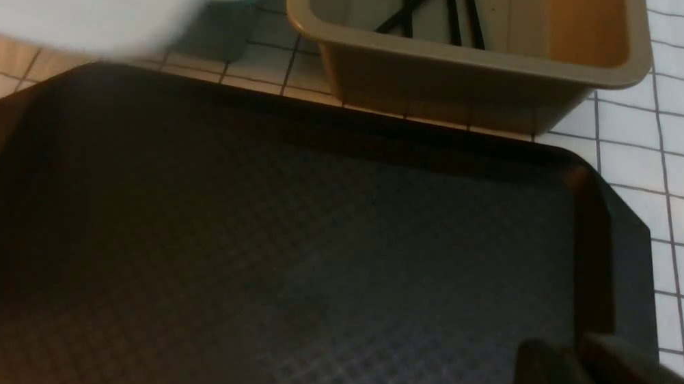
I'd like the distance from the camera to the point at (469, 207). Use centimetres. approximately 41.8 cm
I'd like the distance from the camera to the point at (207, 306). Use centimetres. approximately 36.7 cm
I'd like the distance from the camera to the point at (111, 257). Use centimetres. approximately 38.2 cm
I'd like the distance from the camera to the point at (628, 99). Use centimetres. approximately 49.0 cm
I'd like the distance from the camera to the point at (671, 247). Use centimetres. approximately 41.5 cm
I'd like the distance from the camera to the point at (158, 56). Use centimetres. approximately 48.5 cm
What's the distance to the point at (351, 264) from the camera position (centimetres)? approximately 38.8 cm
